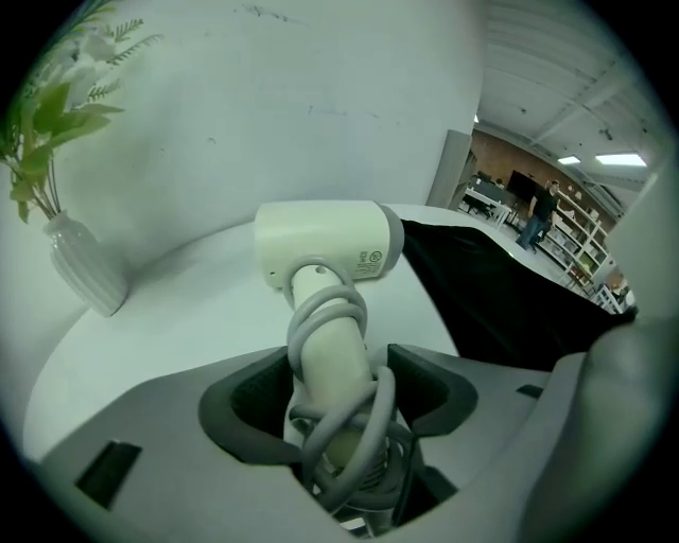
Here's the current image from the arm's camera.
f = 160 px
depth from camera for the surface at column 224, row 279 approximately 159 mm
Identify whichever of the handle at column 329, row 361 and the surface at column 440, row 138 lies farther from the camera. the surface at column 440, row 138
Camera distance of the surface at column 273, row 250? approximately 112 mm
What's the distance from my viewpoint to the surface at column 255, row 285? approximately 159 mm
